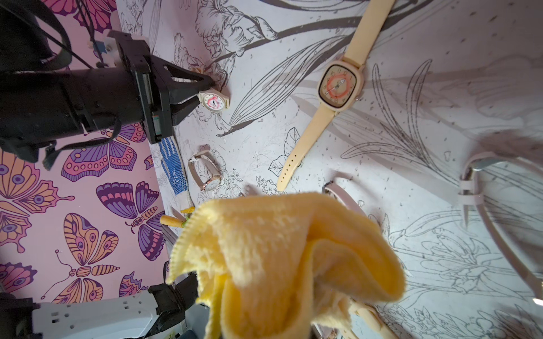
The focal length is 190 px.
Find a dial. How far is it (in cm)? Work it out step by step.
Pixel: (212, 102)
Endpoints: (203, 96), (222, 108)
Size in the image = √((222 − 203)² + (108 − 96)²) = 22 px
Physical size ≈ 2.9 cm
Distance from the camera = focal length × physical size ÷ size in the image = 190 × 2.9 ÷ 22 = 25.0 cm
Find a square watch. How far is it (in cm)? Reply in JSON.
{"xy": [338, 85], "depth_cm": 15.4}
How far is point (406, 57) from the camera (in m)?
0.127
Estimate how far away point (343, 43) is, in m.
0.151
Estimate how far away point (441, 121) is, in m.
0.123
